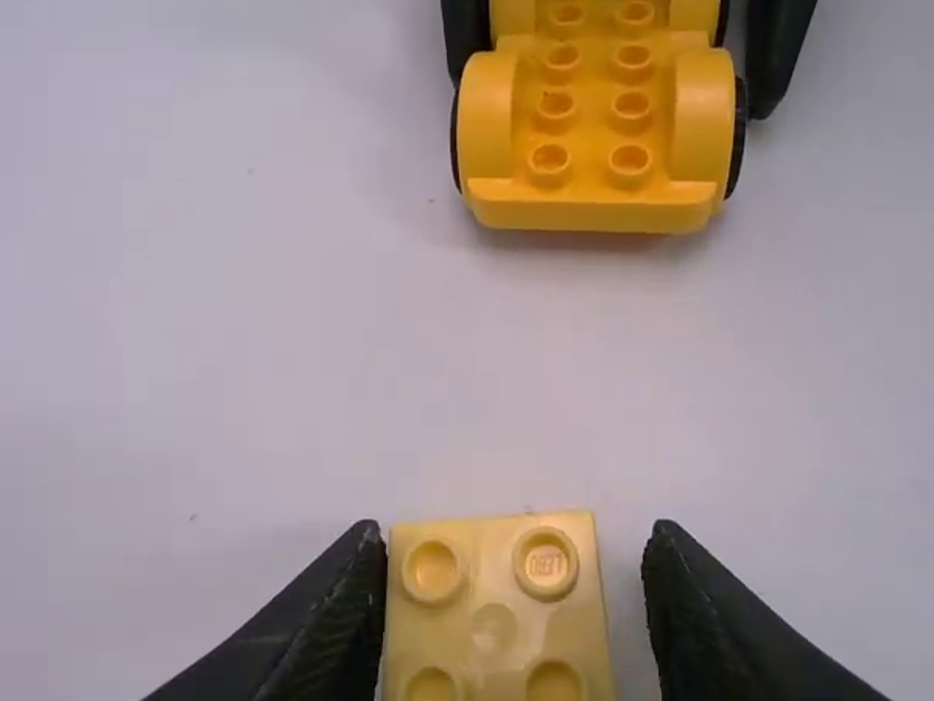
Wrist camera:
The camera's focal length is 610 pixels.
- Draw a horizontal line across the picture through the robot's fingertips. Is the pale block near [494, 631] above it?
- No.
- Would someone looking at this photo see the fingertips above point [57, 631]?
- Yes.
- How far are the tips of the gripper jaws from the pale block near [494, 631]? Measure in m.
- About 0.013 m from the pale block near [494, 631].
